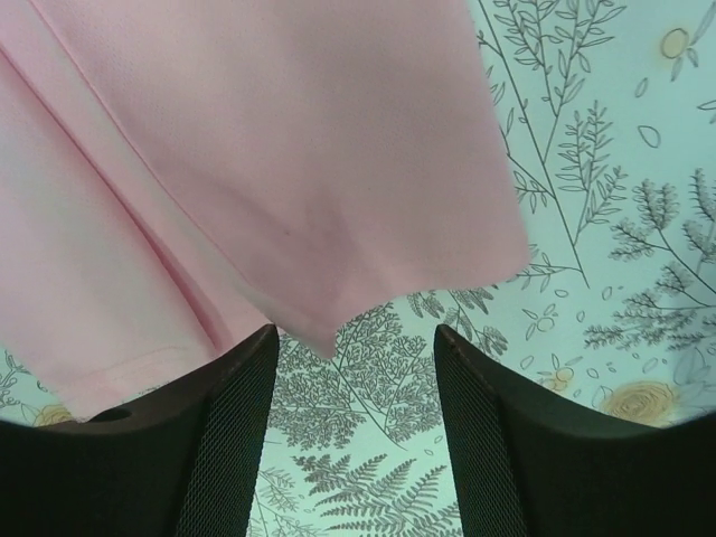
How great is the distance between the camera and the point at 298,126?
0.152 m

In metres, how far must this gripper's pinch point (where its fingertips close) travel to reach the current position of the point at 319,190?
0.055

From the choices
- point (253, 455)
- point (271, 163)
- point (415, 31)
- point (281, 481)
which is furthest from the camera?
point (281, 481)

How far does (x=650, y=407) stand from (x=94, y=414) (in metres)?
0.296

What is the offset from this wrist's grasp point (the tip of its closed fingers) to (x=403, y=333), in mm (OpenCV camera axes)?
(22, 9, 55)

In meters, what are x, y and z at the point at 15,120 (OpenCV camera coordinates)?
(-0.118, -0.053, 0.150)

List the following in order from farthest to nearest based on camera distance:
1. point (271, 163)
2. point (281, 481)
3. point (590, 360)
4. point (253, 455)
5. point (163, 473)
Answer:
1. point (281, 481)
2. point (590, 360)
3. point (271, 163)
4. point (253, 455)
5. point (163, 473)

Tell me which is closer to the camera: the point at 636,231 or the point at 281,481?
the point at 636,231

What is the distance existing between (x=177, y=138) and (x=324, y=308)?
8.9cm

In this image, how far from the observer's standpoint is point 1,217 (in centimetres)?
16.9

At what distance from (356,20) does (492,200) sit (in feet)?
0.262

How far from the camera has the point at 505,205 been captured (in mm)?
169

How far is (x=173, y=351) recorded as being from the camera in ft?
0.684

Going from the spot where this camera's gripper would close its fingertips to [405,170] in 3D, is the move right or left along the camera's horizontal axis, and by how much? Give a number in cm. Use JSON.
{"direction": "right", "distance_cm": 1.9}

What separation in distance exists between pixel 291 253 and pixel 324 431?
114 mm

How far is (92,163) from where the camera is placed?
6.24 inches

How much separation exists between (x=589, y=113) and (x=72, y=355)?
0.789 feet

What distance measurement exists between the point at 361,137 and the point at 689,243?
14.2 centimetres

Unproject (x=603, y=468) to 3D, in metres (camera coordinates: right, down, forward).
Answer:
(0.027, 0.022, 0.049)

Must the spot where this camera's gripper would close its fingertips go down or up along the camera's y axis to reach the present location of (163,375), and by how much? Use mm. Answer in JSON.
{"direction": "down", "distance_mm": 31}

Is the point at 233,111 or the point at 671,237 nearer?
the point at 233,111

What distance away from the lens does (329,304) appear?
0.633 feet

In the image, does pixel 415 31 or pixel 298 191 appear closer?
pixel 415 31

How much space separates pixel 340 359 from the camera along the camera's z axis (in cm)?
21.3

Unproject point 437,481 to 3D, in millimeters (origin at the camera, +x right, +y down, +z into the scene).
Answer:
(49, 128, 269)

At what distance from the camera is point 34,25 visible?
134 millimetres

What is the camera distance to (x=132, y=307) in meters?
0.192
